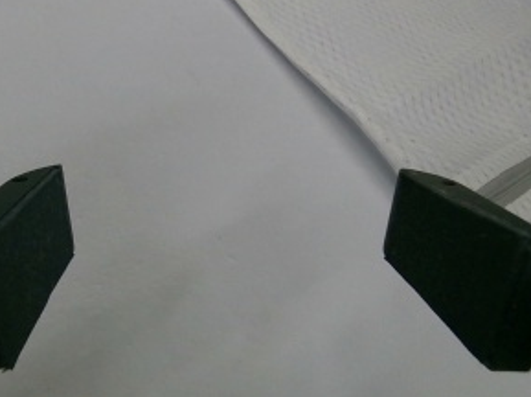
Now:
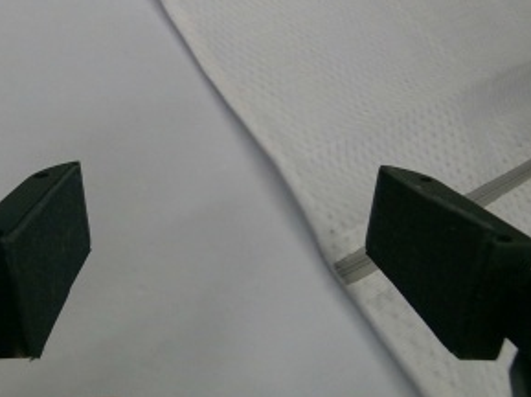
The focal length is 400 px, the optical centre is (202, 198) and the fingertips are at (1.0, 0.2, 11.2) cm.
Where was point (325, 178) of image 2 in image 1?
[407, 131]
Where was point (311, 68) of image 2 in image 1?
[370, 22]
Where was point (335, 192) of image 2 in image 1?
[422, 143]
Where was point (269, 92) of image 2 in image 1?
[330, 48]
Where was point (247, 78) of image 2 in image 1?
[305, 35]
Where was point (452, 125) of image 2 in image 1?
out of view
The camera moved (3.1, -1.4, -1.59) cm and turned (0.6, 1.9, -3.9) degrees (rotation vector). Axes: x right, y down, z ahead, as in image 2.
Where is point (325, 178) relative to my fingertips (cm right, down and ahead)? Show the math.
In image 1: (407, 131)
Lens distortion: small
Corrected for the turn = (407, 131) rotated by (-0.6, -1.9, 3.9) degrees = (394, 150)
Disparity in x = 394 - 325 = 69 px
Pixels from centre = 394 - 202 = 192 px
Depth = (focal length * move right - pixels from centre * move ahead) / disparity = (400 * 3.1 - 192 * (-1.59)) / 69 = (1240 - (-305.28)) / 69 = 1545.28 / 69 = 22.4 cm
Right of the camera = (x - centre x) * depth / focal length = (325 - 202) * 22.4 / 400 = 6.9 cm
Down from the camera = (y - centre y) * depth / focal length = (178 - 198) * 22.4 / 400 = -1.1 cm
From the fingertips = (right, down, depth) - fingertips = (6.9, -1.1, 22.4) - (1.0, 0.2, 11.2) = (5.9, -1.3, 11.2) cm
Between the fingers? no
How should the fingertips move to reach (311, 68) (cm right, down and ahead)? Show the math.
In image 1: (370, 22)
Lens distortion: small
Corrected for the turn = (370, 22) rotated by (-0.6, -1.9, 3.9) degrees = (365, 40)
Disparity in x = 365 - 311 = 54 px
Pixels from centre = 365 - 202 = 163 px
Depth = (focal length * move right - pixels from centre * move ahead) / disparity = (400 * 3.1 - 163 * (-1.59)) / 54 = (1240 - (-259.17)) / 54 = 1499.17 / 54 = 27.8 cm
Right of the camera = (x - centre x) * depth / focal length = (311 - 202) * 27.8 / 400 = 7.6 cm
Down from the camera = (y - centre y) * depth / focal length = (68 - 198) * 27.8 / 400 = -9.0 cm
From the fingertips = (right, down, depth) - fingertips = (7.6, -9.0, 27.8) - (1.0, 0.2, 11.2) = (6.6, -9.2, 16.6) cm
Between the fingers? no
